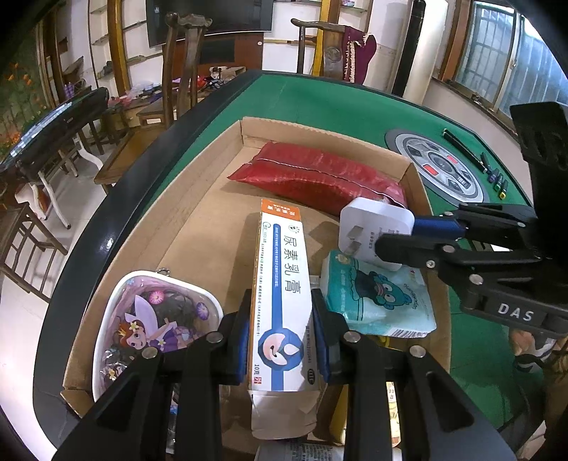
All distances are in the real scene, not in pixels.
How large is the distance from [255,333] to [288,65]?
2.34 metres

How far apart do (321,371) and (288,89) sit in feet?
1.77

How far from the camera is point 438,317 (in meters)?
0.11

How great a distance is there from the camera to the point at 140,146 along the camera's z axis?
0.75 m

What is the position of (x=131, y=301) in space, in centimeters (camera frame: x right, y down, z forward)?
(-8.2, 3.3, 9.3)

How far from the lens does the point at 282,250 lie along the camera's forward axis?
0.13m

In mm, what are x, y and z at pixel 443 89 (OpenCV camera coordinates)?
(1447, -1355, 1214)

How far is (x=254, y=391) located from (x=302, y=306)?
4.7cm

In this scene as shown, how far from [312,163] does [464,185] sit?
286 millimetres

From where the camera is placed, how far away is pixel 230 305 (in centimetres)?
13.5

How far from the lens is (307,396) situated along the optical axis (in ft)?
0.27

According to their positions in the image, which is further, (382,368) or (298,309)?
(298,309)

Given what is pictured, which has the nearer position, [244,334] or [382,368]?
[382,368]

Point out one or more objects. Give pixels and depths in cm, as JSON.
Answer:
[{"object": "fairy-print purse", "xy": [149, 326], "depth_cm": 8.9}, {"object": "shallow cardboard box", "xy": [419, 184], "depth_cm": 18.1}, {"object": "red pouch", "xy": [319, 174], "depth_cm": 17.9}, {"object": "teal tissue pack", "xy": [380, 294], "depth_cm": 11.5}, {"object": "long white-and-blue ointment carton", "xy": [280, 294], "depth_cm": 10.5}, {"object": "green tabletop", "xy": [337, 102], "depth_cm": 40.0}]

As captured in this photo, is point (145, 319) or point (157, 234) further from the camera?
point (157, 234)

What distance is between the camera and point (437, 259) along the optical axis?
96mm

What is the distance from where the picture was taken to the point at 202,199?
0.19m

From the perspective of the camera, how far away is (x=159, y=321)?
92mm
